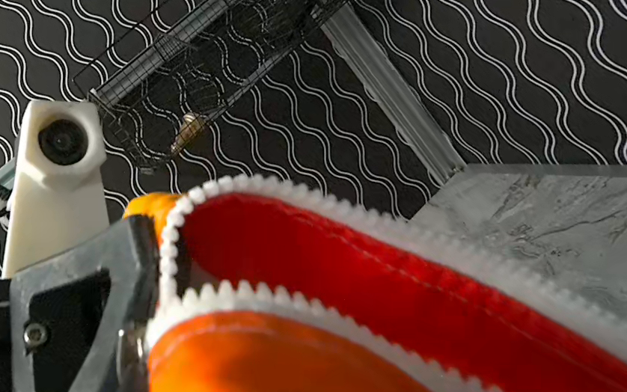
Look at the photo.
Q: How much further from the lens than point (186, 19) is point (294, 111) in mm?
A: 103
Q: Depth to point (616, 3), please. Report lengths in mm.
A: 531
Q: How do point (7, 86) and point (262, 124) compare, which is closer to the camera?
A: point (7, 86)
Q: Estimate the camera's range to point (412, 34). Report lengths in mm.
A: 735
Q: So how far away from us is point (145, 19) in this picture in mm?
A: 661
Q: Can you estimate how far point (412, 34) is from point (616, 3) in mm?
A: 246
